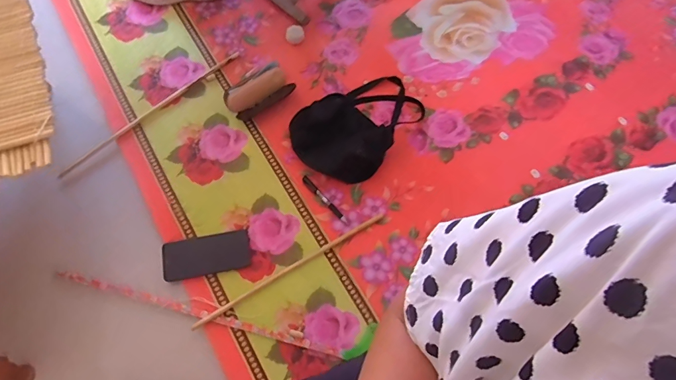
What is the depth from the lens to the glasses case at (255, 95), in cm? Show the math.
Edge pixels: (229, 110), (285, 75)
True size across the line of sight ≈ 15.7 cm
Size in the image = √((285 - 229)² + (110 - 75)²) = 66 px
Focal length ≈ 420 px
Depth = focal length × true size / size in the image = 420 × 15.7 / 66 = 99.9 cm
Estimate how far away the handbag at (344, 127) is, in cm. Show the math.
Edge pixels: (304, 165), (401, 79)
True size across the line of sight ≈ 29.7 cm
Size in the image = √((401 - 304)² + (165 - 79)²) = 130 px
Depth = focal length × true size / size in the image = 420 × 29.7 / 130 = 96.0 cm
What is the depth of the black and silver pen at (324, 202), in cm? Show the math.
Edge pixels: (302, 177), (347, 224)
True size across the line of sight ≈ 14.2 cm
Size in the image = √((347 - 302)² + (224 - 177)²) = 65 px
Depth = focal length × true size / size in the image = 420 × 14.2 / 65 = 91.8 cm
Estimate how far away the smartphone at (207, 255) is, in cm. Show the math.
Edge pixels: (162, 264), (251, 247)
True size across the line of sight ≈ 18.4 cm
Size in the image = √((251 - 162)² + (264 - 247)²) = 91 px
Depth = focal length × true size / size in the image = 420 × 18.4 / 91 = 84.9 cm
